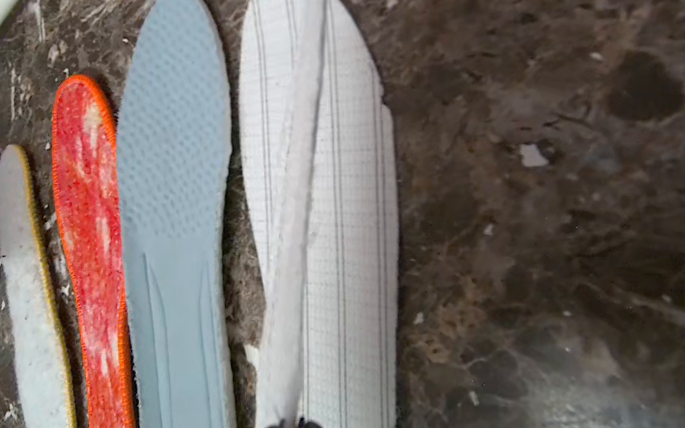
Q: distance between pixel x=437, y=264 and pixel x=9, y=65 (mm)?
362 mm

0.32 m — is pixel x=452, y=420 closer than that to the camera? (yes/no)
yes

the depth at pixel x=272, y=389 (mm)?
89 mm

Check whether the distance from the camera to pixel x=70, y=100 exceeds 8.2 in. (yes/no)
yes

